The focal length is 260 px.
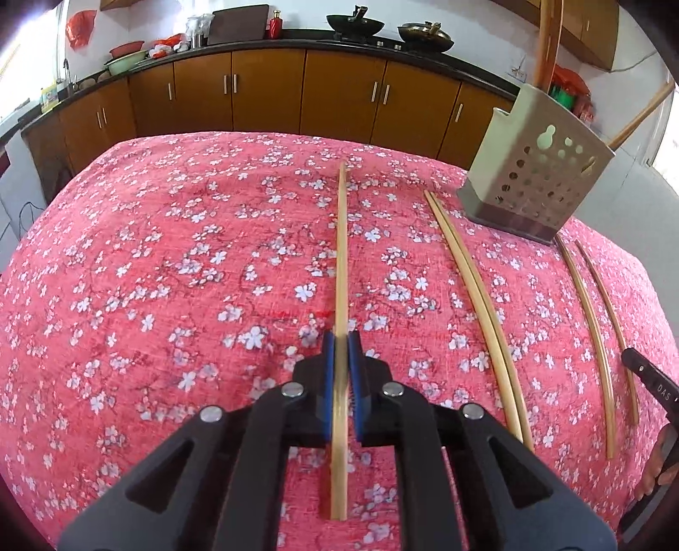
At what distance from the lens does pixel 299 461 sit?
0.090 metres

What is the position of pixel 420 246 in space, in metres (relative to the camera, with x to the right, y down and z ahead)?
(0.061, -0.022, 0.184)

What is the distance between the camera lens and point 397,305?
14.8cm

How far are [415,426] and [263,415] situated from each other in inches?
1.69

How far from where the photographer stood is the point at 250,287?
14.2cm

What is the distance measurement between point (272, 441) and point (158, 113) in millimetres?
1790

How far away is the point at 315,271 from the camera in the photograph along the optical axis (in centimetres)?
15.6

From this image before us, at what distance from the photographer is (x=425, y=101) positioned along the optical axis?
40.14 inches

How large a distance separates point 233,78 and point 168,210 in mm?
1296

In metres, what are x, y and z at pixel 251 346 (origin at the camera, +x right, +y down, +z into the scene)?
(-0.042, 0.035, 0.120)

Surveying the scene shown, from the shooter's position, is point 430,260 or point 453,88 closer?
point 430,260

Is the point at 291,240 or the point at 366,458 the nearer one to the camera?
the point at 366,458

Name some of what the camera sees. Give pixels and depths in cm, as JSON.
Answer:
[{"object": "perforated holder", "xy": [536, 178], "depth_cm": 17.3}, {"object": "chopstick", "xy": [340, 263], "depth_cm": 15.6}, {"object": "counter", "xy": [170, 254], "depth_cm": 14.7}]

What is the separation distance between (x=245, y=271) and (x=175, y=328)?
54 millimetres

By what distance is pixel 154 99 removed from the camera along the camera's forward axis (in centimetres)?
98.0

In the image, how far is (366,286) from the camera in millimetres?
154

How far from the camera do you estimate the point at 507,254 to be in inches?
7.79
